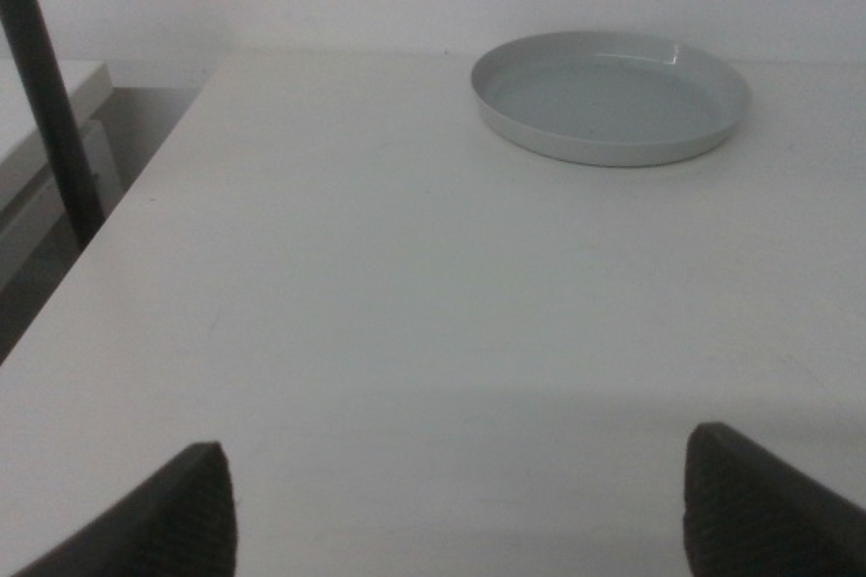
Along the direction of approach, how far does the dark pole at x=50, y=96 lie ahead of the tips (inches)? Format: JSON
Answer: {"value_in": 11.2}
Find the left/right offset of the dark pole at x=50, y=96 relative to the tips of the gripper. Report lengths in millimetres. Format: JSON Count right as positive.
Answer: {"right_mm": -198}
